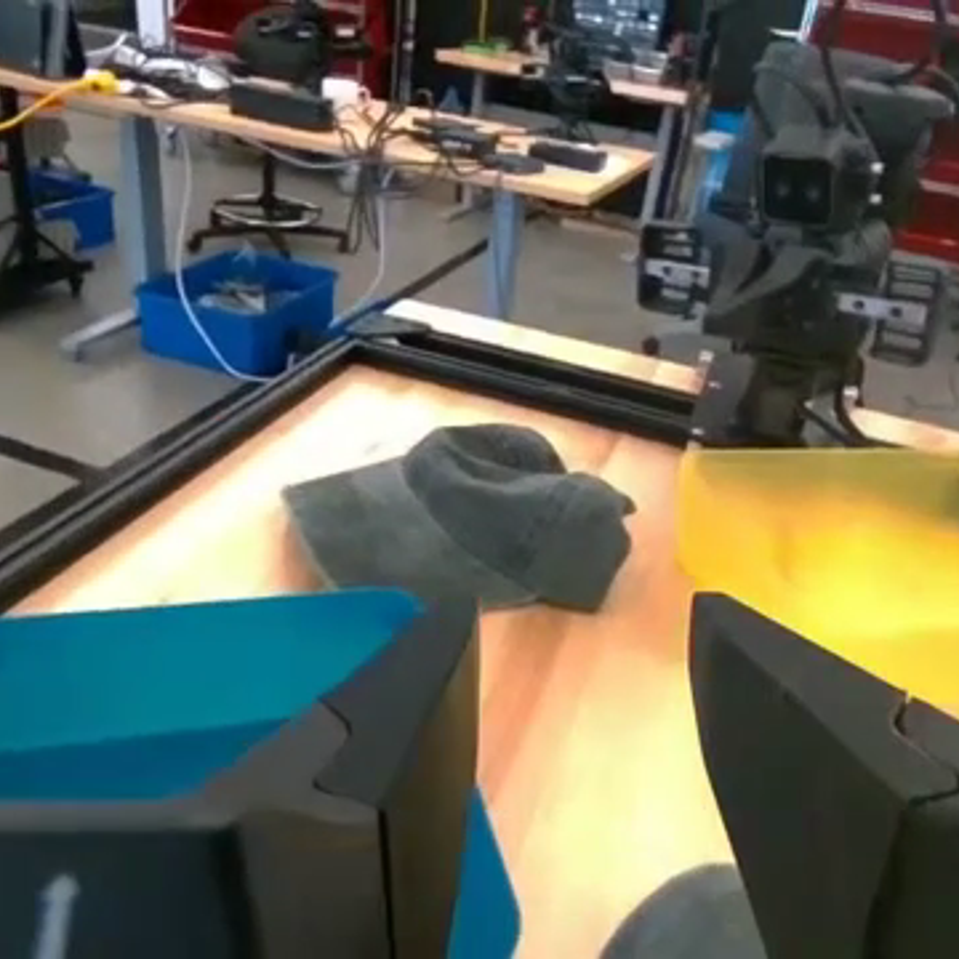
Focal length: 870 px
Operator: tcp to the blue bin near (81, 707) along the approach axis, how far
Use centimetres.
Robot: 21.4
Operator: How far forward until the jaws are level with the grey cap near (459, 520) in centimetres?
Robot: 38.2
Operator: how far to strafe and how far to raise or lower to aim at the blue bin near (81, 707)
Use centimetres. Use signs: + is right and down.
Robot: (-19.4, +15.6)
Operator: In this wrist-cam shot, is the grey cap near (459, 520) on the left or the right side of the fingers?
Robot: left
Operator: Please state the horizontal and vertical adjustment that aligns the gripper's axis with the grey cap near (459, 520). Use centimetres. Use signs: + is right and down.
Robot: (-4.2, +13.8)
